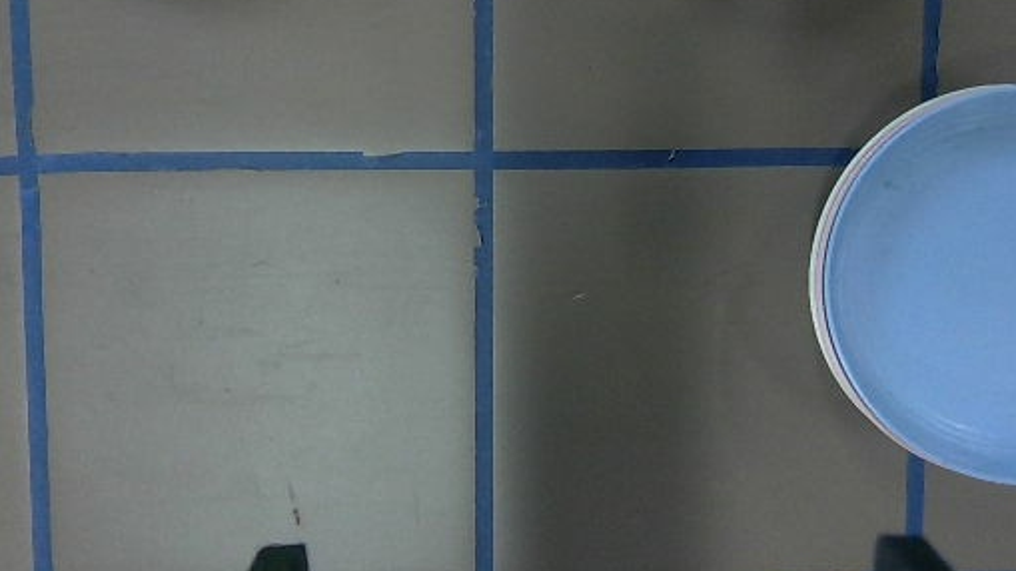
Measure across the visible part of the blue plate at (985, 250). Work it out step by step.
Physical span ≈ 20.5 cm
Edge pixels: (985, 88), (985, 478)
Apparent span = 478 - 88 = 390 px
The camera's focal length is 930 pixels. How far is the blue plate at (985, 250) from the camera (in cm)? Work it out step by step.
Distance from the camera = focal length × physical span / apparent span = 930 × 20.5 / 390 = 48.9 cm
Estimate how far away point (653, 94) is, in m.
0.501
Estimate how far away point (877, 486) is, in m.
0.527
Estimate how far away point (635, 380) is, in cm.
51.8
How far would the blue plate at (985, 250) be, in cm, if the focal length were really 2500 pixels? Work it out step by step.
Distance from the camera = focal length × physical span / apparent span = 2500 × 20.5 / 390 = 131.4 cm
